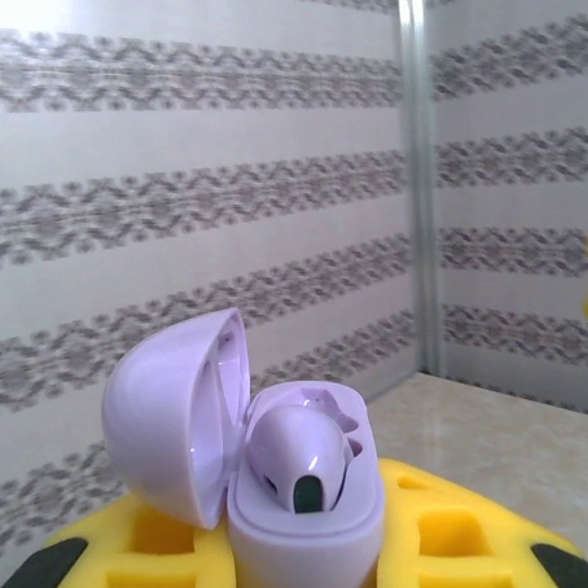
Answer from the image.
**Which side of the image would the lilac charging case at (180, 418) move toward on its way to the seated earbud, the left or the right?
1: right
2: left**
1

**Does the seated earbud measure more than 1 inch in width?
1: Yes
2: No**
2

